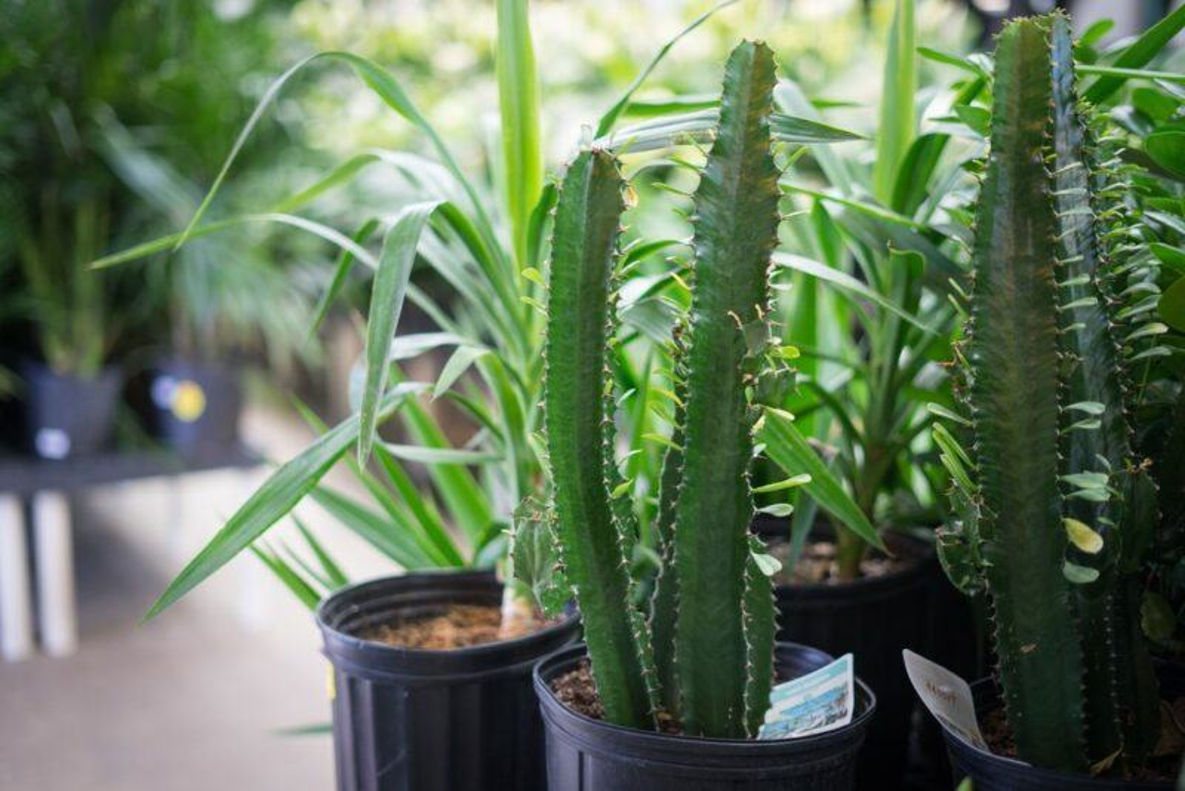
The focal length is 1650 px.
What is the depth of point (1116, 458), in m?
0.966
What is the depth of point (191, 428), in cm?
281.8
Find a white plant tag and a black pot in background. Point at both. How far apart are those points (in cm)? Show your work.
White plant tag: at (945, 696), depth ~ 99.6 cm
Black pot in background: at (68, 411), depth ~ 268.6 cm
Gap across the image ~ 107.4 cm
Depth gap = 268.6 - 99.6 = 169.0 cm
Total distance = sqrt(gap across the image**2 + depth gap**2) = sqrt(107.4**2 + 169.0**2) = 200.2 cm
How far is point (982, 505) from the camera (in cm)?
94.0
